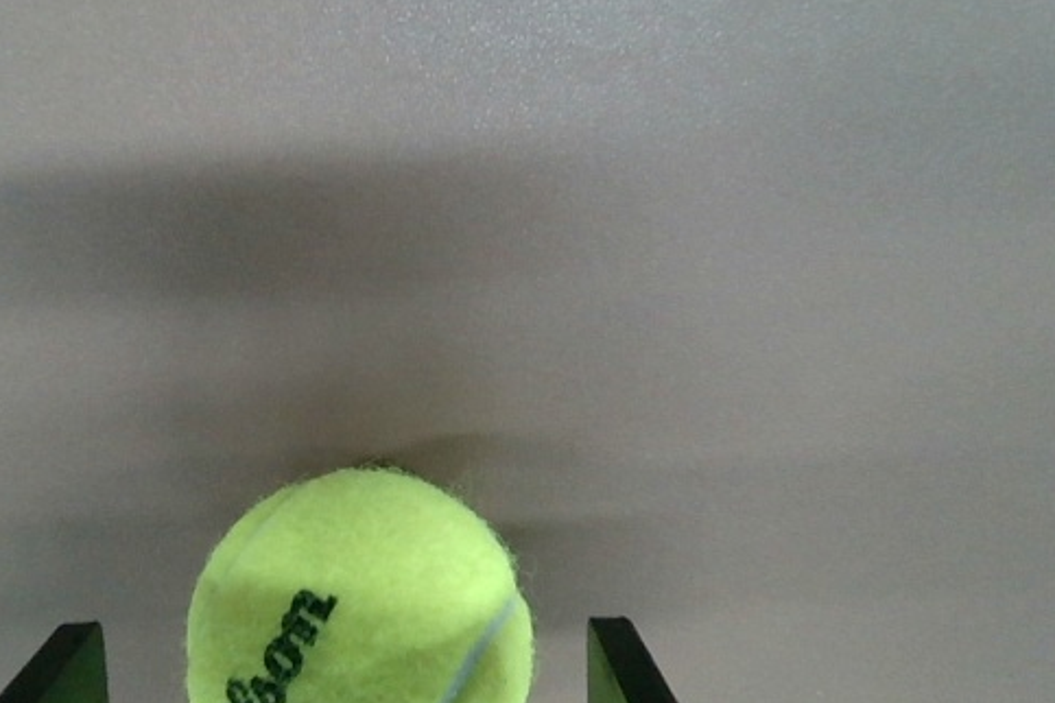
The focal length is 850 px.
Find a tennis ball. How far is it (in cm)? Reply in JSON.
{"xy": [361, 627], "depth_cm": 13.9}
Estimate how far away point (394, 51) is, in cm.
16.5
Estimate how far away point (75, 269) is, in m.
0.18
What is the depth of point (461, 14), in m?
0.16
